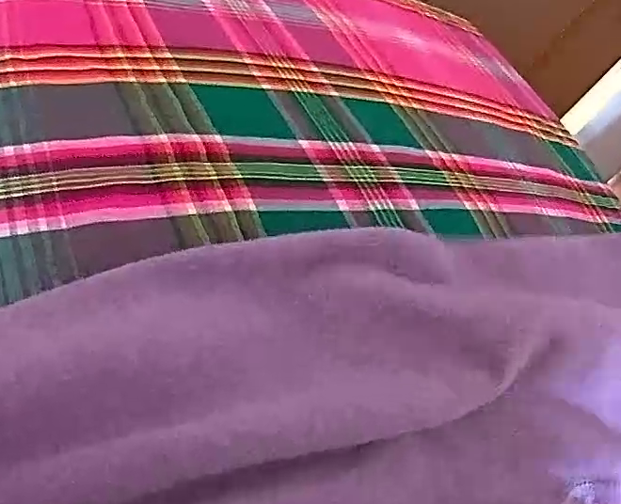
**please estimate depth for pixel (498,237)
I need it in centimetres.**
approx. 26.3 cm

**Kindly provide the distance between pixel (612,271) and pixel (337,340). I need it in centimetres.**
approx. 16.8 cm

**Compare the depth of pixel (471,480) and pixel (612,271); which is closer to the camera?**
pixel (471,480)

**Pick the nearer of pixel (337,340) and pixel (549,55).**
pixel (337,340)

